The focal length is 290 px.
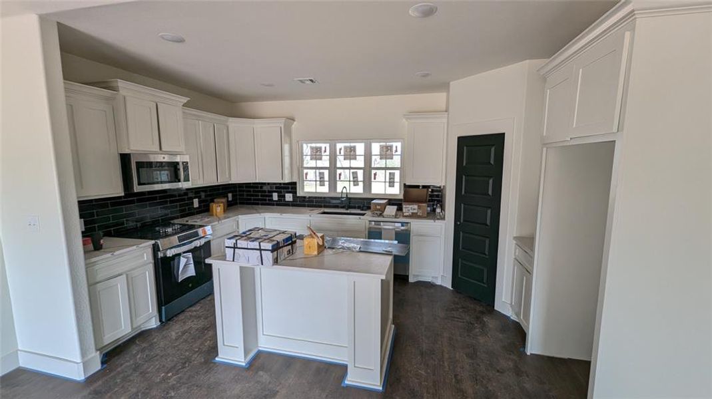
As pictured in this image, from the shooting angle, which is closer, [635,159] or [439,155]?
[635,159]

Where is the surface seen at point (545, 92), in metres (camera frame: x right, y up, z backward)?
(1.56, 0.88, -2.40)

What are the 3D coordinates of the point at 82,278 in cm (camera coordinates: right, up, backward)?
(-211, -62, -226)

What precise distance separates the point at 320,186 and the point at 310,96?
1.45 m

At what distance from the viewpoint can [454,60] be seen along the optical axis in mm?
2895

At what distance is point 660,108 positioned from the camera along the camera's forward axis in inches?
56.5

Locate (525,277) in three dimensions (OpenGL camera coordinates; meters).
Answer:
(1.62, -0.75, -2.79)

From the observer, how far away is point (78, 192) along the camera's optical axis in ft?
8.23

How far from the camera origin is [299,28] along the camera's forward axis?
2.17 metres

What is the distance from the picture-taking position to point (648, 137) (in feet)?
4.81

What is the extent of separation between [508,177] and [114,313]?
3.98 m

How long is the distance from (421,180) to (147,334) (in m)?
3.70

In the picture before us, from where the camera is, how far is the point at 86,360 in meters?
2.29

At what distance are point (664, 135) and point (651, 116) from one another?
0.11 m

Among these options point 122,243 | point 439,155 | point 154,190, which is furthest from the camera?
point 439,155

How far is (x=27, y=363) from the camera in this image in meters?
2.38

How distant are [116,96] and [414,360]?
11.9 feet

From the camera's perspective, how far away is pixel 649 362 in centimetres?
158

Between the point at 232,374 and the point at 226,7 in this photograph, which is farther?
the point at 232,374

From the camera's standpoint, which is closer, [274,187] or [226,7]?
[226,7]

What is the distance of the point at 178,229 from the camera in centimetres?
332

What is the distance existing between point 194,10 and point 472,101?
286 cm

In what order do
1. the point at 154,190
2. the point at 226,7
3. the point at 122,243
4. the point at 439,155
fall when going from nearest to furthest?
the point at 226,7, the point at 122,243, the point at 154,190, the point at 439,155
